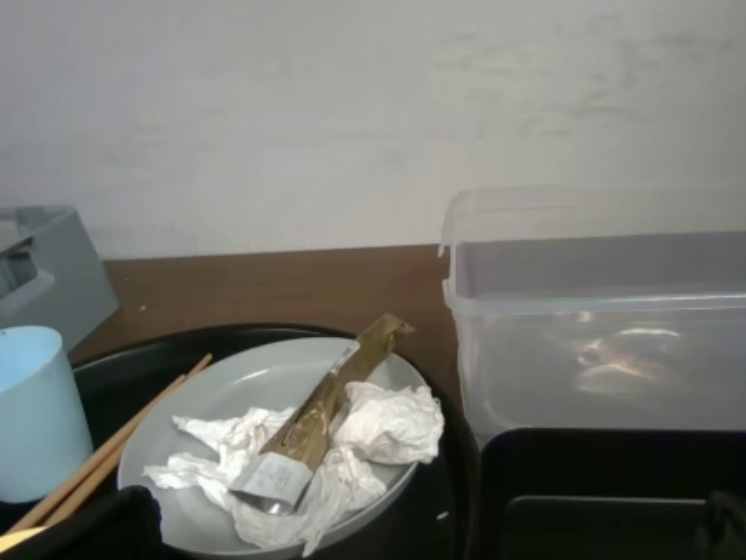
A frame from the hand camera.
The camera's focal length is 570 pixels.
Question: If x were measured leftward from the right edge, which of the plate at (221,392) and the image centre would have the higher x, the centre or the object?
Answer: The object

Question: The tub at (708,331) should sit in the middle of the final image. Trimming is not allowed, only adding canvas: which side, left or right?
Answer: Right

